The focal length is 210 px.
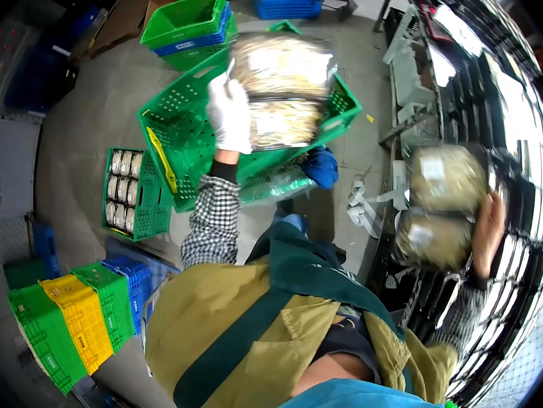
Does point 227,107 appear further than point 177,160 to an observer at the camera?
No

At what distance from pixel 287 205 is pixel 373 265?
685 millimetres

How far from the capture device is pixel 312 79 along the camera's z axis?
0.321 metres

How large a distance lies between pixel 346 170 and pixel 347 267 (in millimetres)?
684

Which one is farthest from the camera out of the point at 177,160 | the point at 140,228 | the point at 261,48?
the point at 140,228

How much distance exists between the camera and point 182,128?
758 mm

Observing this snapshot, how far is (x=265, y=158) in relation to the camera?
572 mm

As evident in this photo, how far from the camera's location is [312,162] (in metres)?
0.844

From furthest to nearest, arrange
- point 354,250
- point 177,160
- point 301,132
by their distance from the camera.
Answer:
1. point 354,250
2. point 177,160
3. point 301,132

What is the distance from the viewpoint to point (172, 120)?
73.3cm

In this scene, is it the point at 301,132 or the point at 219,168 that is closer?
the point at 219,168

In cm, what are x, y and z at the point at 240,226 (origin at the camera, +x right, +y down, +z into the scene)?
(-21.9, 16.4, 149.1)

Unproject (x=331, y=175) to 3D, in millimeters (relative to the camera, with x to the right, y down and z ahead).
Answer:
(246, -118, 834)

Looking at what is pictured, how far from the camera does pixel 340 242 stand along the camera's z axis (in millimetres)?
1402

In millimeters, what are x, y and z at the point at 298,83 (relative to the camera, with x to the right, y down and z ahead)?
(48, -209, 322)

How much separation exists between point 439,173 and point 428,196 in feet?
0.145

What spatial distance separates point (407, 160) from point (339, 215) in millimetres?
1116

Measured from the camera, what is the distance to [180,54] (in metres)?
1.198

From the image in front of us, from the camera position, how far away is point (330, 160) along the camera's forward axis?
2.688 feet

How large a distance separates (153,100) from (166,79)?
1.437 m

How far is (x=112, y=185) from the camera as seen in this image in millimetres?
1162

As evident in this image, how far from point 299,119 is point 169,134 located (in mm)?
607

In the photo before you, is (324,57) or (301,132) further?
(301,132)
